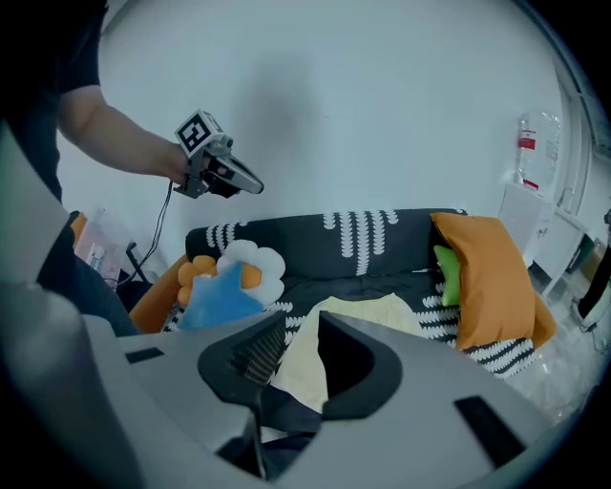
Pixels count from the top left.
Find a white flower-shaped cushion and give the pixel. (253, 267)
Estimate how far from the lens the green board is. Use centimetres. no green board in this image
From where this photo was taken, how far away is the surface at (284, 182)? Use centimetres. 56.6 centimetres
